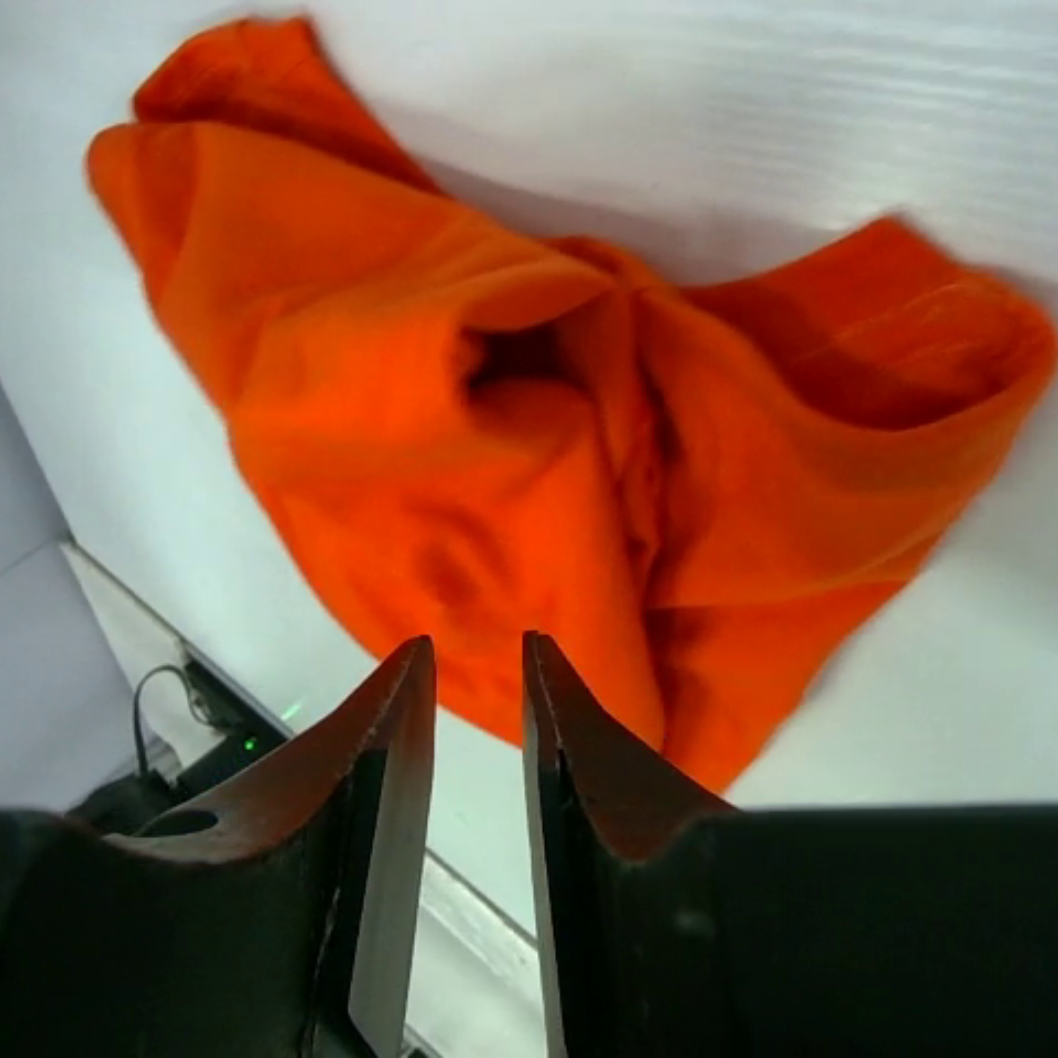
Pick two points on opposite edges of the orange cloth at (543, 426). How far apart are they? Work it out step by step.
Real size ≈ 20.7 cm
Edges: (149, 294), (924, 555)
Size in the image = √((924 − 149)² + (555 − 294)²) = 818 px
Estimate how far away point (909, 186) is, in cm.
15.4
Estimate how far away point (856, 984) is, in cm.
2.9
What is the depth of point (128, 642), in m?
0.80
